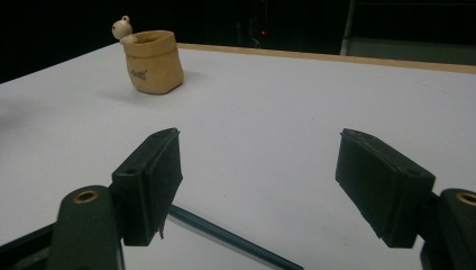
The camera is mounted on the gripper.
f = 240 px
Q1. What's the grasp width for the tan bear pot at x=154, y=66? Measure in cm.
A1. It's about 7.3 centimetres across.

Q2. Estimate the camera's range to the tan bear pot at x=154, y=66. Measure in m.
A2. I'd say 0.341 metres.

